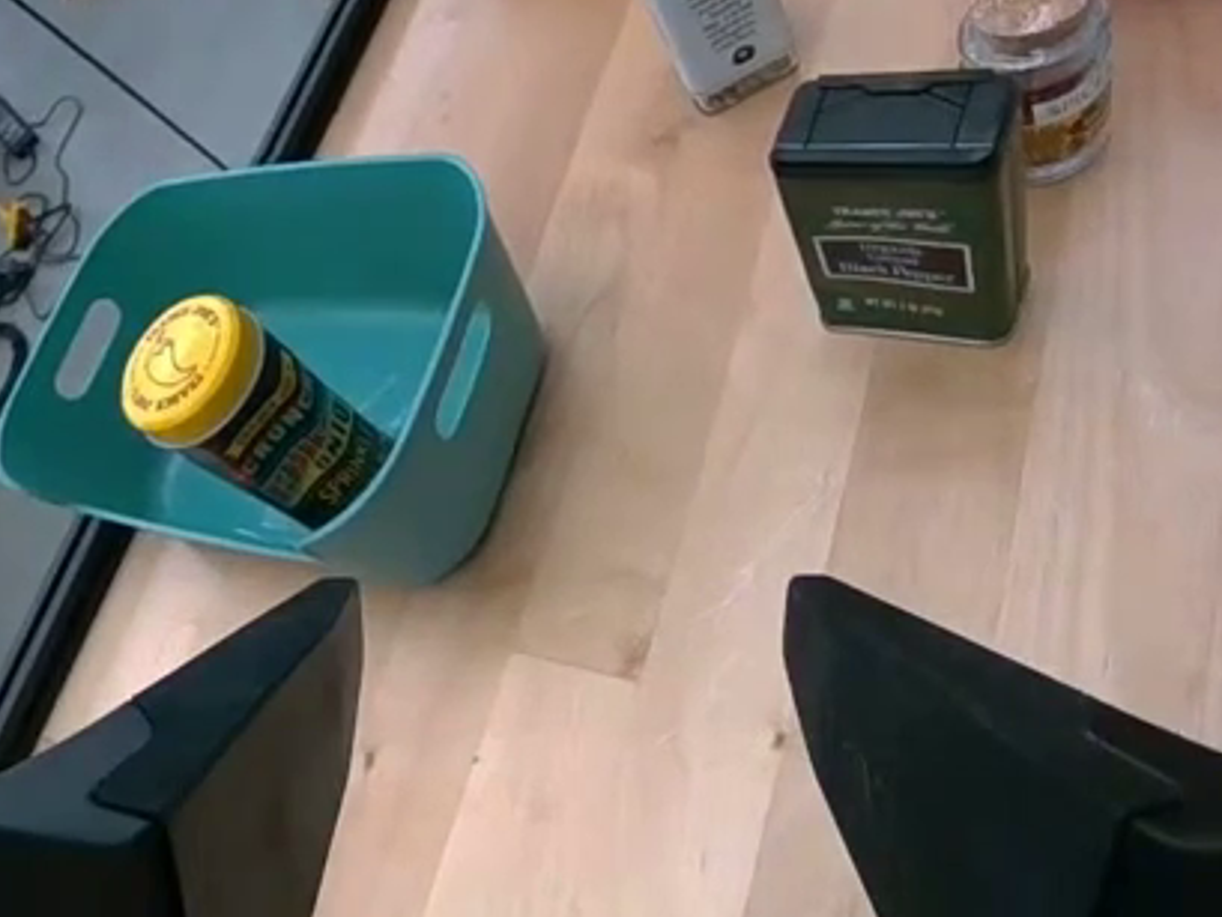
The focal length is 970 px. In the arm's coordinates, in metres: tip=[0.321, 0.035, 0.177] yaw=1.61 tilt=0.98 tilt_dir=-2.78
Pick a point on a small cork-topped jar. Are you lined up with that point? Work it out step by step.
Small cork-topped jar: pixel (1035, 34)
Where the gripper would land if lowered vertically: (819, 877)
Offset right in the image ≈ 0.105 m
Offset up in the image ≈ 0.201 m
Image right, in the arm's axes = (cos(yaw), sin(yaw)) = (cos(1.61), sin(1.61)) = (-0.039, 0.999)
Image up, in the arm's axes = (-sin(yaw), cos(yaw)) = (-0.999, -0.039)
Move = offset right * image right + offset up * image up = 0.105 * (-0.039, 0.999) + 0.201 * (-0.999, -0.039) = (-0.205, 0.097) m
Target = tip + move = (0.321, 0.035) + (-0.205, 0.097) = (0.116, 0.132) m
Distance to move = sqrt((-0.205)^2 + 0.097^2) = 0.227 m
Lined up (within 0.02 m)? 0.227 >= 0.02, so no
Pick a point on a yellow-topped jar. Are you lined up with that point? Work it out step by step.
Yellow-topped jar: pixel (222, 395)
Where the gripper would land if lowered vertically: (819, 877)
Offset right in the image ≈ -0.134 m
Offset up in the image ≈ 0.127 m
Image right, in the arm's axes = (cos(yaw), sin(yaw)) = (cos(1.61), sin(1.61)) = (-0.039, 0.999)
Image up, in the arm's axes = (-sin(yaw), cos(yaw)) = (-0.999, -0.039)
Move = offset right * image right + offset up * image up = -0.134 * (-0.039, 0.999) + 0.127 * (-0.999, -0.039) = (-0.122, -0.139) m
Target = tip + move = (0.321, 0.035) + (-0.122, -0.139) = (0.199, -0.104) m
Distance to move = sqrt((-0.122)^2 + (-0.139)^2) = 0.185 m
Lined up (within 0.02 m)? 0.185 >= 0.02, so no
